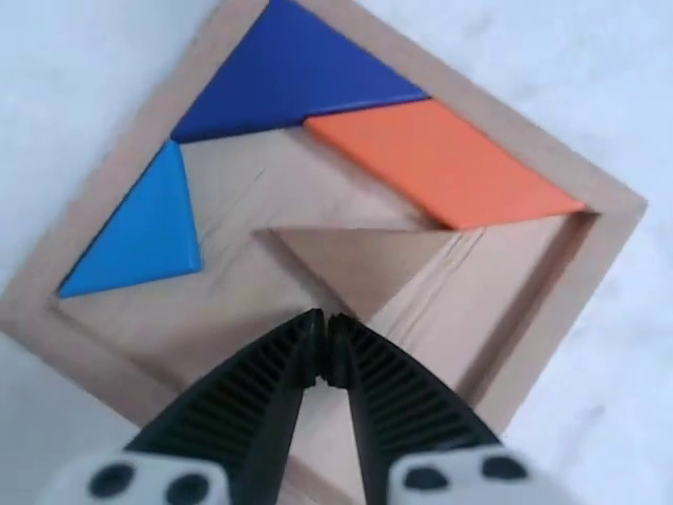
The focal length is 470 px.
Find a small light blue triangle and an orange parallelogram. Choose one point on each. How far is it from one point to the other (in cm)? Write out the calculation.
Small light blue triangle: at (148, 233), depth ~ 11.5 cm
Orange parallelogram: at (442, 158), depth ~ 11.9 cm
Difference across the image ~ 7.4 cm
Depth difference = 11.9 - 11.5 = 0.4 cm
Distance = sqrt(difference across the image**2 + depth difference**2) = sqrt(7.4**2 + 0.4**2) = 7.4 cm
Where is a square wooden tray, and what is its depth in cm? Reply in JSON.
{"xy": [557, 305], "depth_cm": 11.9}
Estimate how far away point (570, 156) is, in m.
0.12
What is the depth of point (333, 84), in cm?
11.9
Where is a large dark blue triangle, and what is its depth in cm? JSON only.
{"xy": [289, 79], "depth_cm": 11.9}
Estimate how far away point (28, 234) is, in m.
0.12
